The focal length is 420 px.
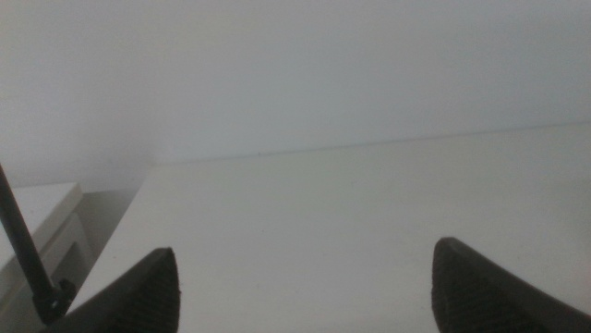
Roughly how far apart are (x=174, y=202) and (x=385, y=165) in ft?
0.980

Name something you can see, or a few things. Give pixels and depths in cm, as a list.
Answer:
- thin dark rod [22,245]: 43.0 cm

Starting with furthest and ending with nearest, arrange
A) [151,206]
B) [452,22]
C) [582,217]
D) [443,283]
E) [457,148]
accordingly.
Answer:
[457,148] > [452,22] > [151,206] > [582,217] > [443,283]

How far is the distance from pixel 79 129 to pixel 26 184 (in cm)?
13.1

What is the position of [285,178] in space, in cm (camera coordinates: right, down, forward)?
(-1.3, 1.7, 59.1)

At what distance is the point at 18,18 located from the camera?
54.7cm

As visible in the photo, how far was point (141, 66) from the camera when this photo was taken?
0.583 meters

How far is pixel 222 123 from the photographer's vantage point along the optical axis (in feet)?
2.052

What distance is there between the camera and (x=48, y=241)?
53.7 cm

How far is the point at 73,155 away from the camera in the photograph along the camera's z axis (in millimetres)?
631

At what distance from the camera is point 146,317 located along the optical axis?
95 millimetres

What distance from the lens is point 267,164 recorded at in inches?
25.25

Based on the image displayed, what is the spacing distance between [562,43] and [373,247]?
1.460 ft

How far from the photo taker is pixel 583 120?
26.07 inches

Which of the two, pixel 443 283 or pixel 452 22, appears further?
pixel 452 22

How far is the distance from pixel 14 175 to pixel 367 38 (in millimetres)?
566

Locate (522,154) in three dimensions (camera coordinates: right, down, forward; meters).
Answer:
(0.322, -0.018, 0.597)

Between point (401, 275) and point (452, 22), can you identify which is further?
point (452, 22)
